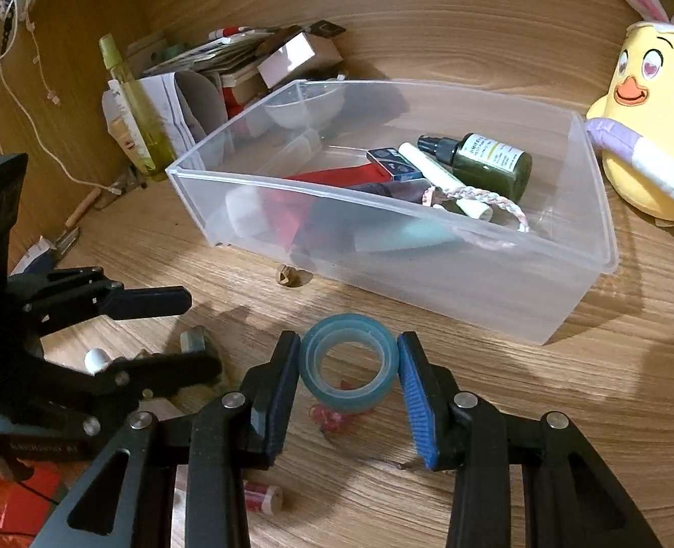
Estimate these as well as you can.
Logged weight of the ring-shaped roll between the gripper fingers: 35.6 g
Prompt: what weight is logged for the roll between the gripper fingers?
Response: The logged weight is 35.6 g.

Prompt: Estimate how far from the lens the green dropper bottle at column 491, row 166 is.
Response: 18.9 centimetres

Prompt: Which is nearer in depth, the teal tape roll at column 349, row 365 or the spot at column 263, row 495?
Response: The spot at column 263, row 495

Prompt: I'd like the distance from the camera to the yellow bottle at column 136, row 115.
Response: 29.0 centimetres

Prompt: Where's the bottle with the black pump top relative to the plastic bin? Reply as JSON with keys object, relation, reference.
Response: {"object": "bottle with black pump top", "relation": "in", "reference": "plastic bin"}

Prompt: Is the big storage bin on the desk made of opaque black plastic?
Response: No, the bin is clear, see-through plastic.

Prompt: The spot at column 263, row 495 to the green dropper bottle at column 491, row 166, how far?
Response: 23.4 centimetres

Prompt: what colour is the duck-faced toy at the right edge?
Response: It's yellow.

